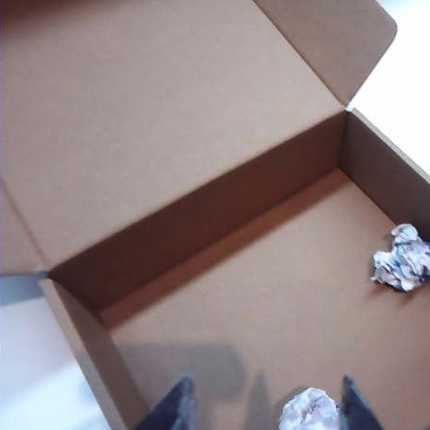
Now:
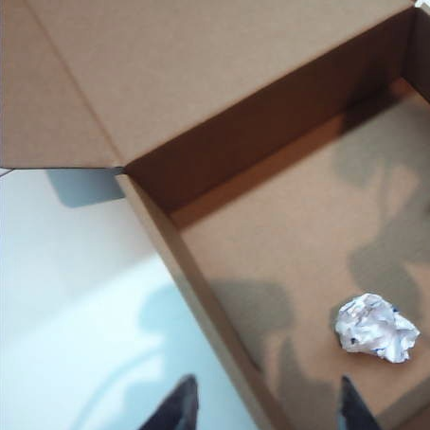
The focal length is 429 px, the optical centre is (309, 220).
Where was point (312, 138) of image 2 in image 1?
[252, 228]
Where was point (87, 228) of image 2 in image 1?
[8, 330]
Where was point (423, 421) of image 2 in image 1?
out of view
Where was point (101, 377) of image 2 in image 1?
out of view
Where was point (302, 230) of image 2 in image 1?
[242, 324]
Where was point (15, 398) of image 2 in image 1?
out of view
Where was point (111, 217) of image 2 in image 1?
[35, 317]
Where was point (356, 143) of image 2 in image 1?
[296, 232]
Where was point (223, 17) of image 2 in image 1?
[162, 118]
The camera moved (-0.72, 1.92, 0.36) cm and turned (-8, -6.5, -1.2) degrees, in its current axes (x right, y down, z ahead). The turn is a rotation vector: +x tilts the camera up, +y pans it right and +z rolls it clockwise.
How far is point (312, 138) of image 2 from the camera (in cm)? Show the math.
Match in image 1: (252, 228)
Lens distortion: small
Without the rotation = (252, 228) rotated by (8, 6.5, 1.2) degrees = (301, 167)
Disparity in y = 167 − 138 = 29 px
Pixels from centre = 167 − 220 = -53 px
Depth = (focal length × move down − pixels from centre × move ahead) ÷ disparity = (429 × 1.92 − (-53) × 0.36) ÷ 29 = (823.68 − (-19.08)) ÷ 29 = 842.76 ÷ 29 = 29.1 cm
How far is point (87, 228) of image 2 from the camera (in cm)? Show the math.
Match in image 1: (8, 330)
Lens distortion: small
Without the rotation = (8, 330) rotated by (8, 6.5, 1.2) degrees = (80, 258)
Disparity in y = 258 − 228 = 30 px
Pixels from centre = 258 − 220 = 38 px
Depth = (focal length × move down − pixels from centre × move ahead) ÷ disparity = (429 × 1.92 − 38 × 0.36) ÷ 30 = (823.68 − 13.68) ÷ 30 = 810 ÷ 30 = 27.0 cm
